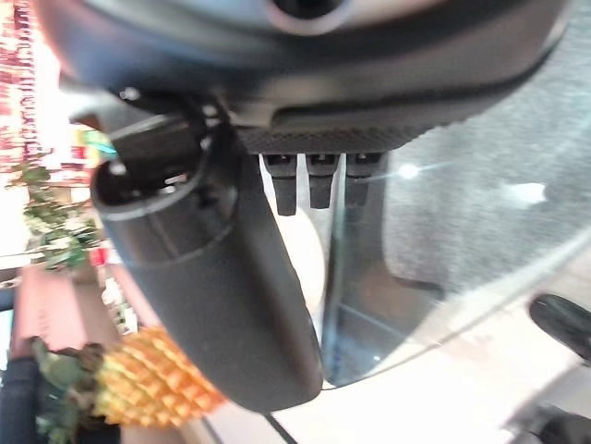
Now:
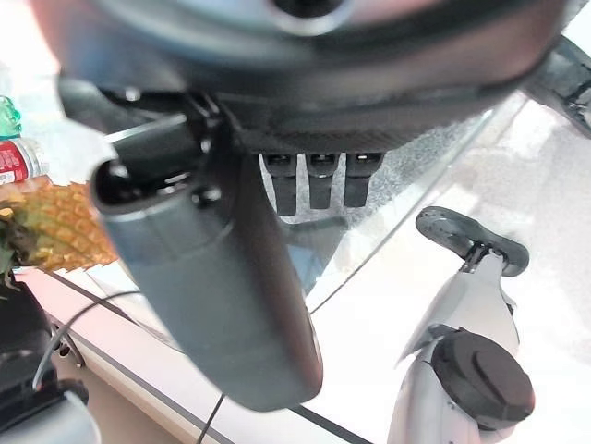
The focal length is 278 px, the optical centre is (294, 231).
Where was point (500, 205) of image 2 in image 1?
out of view
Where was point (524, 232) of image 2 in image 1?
out of view
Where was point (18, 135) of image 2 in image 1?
hidden
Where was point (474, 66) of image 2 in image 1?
on the gripper
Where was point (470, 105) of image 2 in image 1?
on the gripper
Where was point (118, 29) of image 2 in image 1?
on the gripper
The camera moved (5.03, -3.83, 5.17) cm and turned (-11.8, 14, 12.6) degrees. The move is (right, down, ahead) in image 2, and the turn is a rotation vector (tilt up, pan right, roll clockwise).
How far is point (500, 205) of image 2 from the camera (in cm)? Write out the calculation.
Same point in image 1: out of view, so can't triangulate
Estimated depth: about 53.3 cm
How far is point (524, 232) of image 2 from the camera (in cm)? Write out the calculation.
Same point in image 1: out of view, so can't triangulate
Estimated depth: about 53.1 cm
